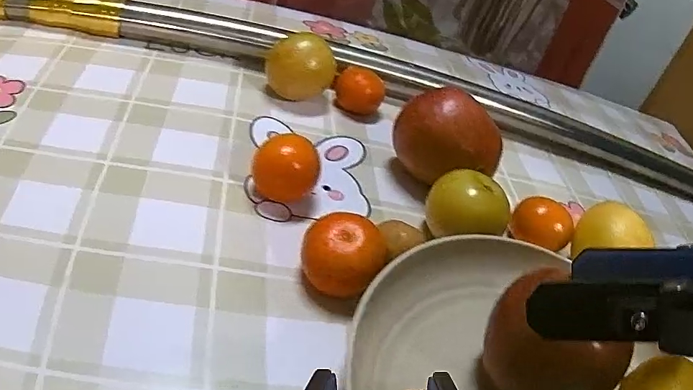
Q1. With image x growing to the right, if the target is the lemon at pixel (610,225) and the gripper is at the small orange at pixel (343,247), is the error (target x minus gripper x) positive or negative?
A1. Positive

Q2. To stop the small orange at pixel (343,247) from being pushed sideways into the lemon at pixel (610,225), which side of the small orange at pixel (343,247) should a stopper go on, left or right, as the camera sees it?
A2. Right

